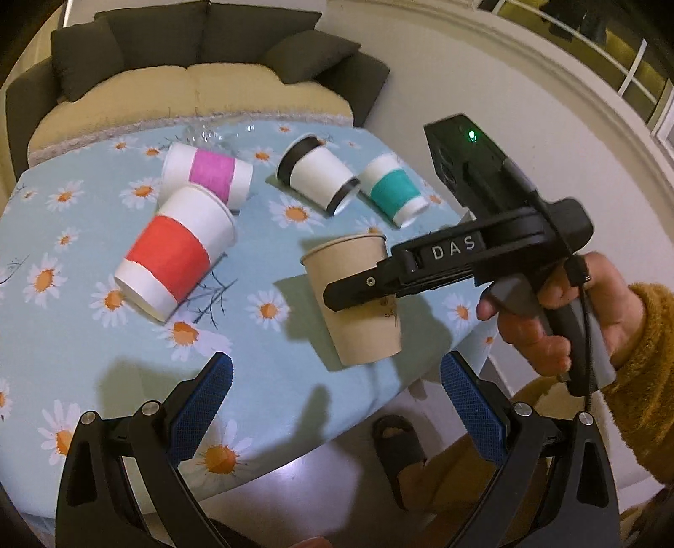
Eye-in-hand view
At what distance from the camera does the spot at x=472, y=245 appear?
(A) 2.4 centimeters
(B) 5.2 centimeters
(C) 23.4 centimeters
(D) 11.0 centimeters
Answer:
D
At what distance from the camera does the spot at x=513, y=322 appear?
(A) 13.9 centimeters
(B) 22.8 centimeters
Answer:
A
At what distance from the camera does the spot at x=473, y=161 appear?
(A) 7.7 centimeters
(B) 12.7 centimeters
Answer:
B
